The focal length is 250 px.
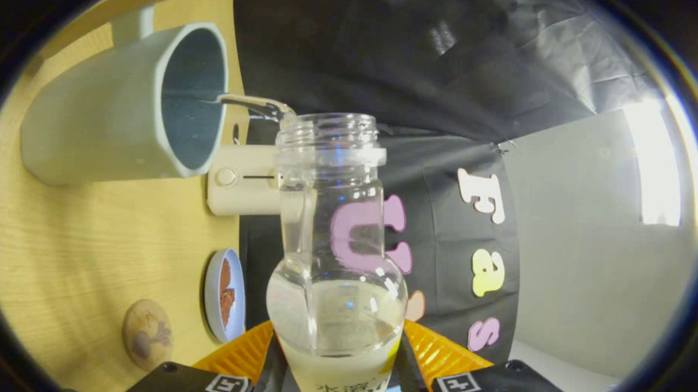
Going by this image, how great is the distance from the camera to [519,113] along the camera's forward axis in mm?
1072

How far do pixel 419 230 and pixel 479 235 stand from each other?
15.83 inches

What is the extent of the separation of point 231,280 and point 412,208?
848 mm

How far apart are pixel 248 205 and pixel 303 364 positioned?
405mm

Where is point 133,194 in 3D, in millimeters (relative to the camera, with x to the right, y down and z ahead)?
(-215, -10, 178)

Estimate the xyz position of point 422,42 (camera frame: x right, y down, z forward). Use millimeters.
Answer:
(256, -634, 683)

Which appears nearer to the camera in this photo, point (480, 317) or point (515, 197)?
point (480, 317)

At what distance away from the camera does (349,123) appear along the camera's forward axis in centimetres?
8.5

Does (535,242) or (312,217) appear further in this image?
(535,242)

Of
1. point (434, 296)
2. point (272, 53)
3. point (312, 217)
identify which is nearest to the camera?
point (312, 217)

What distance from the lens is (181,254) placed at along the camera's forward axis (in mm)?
292

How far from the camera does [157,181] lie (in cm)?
23.5

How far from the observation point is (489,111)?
112.8cm

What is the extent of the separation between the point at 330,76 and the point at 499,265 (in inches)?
53.29

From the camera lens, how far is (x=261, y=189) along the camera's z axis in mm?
445

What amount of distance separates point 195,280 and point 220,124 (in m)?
0.321

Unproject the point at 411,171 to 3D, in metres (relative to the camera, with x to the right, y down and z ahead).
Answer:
(0.310, -0.142, 1.202)

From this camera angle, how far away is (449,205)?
118.8cm

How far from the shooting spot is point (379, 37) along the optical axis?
0.675 meters

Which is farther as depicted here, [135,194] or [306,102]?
[306,102]

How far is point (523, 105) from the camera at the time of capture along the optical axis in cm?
98.3

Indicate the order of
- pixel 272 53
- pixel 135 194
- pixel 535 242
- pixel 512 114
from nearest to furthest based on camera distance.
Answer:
pixel 135 194
pixel 272 53
pixel 512 114
pixel 535 242

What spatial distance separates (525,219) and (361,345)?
184.1 cm
